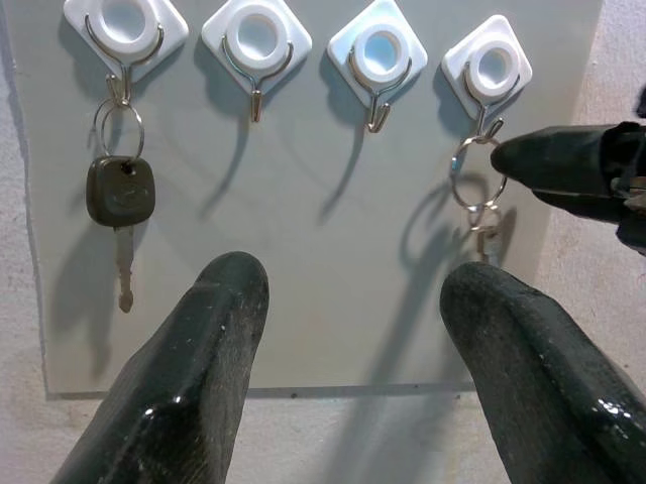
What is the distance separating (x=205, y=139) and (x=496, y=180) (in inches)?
6.41

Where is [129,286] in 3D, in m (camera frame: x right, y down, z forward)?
(-0.104, 0.024, 0.216)

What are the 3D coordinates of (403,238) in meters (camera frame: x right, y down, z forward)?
(0.045, -0.002, 0.237)

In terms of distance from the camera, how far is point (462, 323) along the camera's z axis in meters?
0.09

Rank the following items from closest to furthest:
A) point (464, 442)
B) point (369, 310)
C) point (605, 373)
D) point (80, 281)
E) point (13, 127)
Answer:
point (605, 373) < point (13, 127) < point (80, 281) < point (369, 310) < point (464, 442)

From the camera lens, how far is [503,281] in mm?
85

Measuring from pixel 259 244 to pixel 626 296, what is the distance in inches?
9.96

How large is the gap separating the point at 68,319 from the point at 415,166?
0.20 meters

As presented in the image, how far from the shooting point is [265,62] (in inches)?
7.54

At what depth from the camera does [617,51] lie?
0.23m

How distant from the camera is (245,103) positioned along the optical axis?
20.2cm

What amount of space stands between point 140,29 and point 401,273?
0.18 meters

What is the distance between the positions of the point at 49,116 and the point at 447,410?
0.951 ft

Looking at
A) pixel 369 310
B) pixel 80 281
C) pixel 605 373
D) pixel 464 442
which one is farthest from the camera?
pixel 464 442

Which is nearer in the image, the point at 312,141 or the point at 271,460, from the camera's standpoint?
the point at 312,141

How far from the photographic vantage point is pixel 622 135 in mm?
151

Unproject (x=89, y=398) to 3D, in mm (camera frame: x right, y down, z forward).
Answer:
(-135, 90, 233)

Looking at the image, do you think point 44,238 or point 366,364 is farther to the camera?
point 366,364

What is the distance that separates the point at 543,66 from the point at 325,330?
0.633 feet

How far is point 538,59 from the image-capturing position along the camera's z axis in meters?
0.22

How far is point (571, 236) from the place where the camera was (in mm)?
258

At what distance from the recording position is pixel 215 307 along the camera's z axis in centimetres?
7.2

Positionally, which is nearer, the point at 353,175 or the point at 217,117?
the point at 217,117
